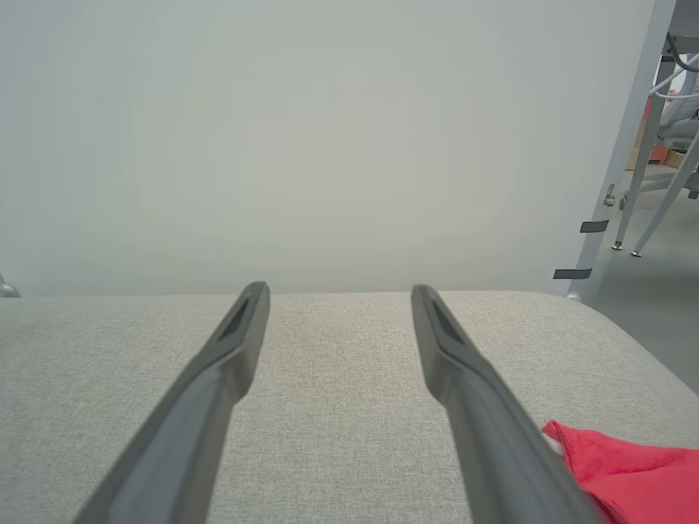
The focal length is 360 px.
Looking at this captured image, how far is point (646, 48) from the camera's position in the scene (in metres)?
0.504

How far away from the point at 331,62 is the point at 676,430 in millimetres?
565

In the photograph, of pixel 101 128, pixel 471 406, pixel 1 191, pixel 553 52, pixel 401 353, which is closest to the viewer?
pixel 471 406

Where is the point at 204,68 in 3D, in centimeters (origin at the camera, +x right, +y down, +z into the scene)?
(-21.9, -29.5, 52.3)

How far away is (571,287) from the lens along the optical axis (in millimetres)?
687

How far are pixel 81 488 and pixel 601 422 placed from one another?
0.385 meters

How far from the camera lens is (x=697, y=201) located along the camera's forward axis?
84.22 inches

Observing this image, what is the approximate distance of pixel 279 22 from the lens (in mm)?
496

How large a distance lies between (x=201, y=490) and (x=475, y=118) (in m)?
0.599

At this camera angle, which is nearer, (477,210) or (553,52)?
(553,52)

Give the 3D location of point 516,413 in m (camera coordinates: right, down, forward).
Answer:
(0.031, 0.028, 0.067)

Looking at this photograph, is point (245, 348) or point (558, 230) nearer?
point (245, 348)

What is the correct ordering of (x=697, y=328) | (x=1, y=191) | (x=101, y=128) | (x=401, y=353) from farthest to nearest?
(x=697, y=328), (x=1, y=191), (x=101, y=128), (x=401, y=353)

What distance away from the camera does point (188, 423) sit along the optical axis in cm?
6.3

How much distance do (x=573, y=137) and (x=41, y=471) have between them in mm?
739

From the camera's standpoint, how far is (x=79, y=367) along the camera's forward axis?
1.056ft

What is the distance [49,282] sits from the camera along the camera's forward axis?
71.5cm

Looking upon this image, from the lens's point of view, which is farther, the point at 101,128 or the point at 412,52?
the point at 101,128

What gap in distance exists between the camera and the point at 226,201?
2.045 ft

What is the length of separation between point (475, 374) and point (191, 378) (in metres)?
0.059

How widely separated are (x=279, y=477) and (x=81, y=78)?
65.0cm

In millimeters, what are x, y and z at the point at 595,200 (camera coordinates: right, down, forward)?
(410, -102, 610)

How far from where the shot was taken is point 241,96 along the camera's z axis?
54.2 cm
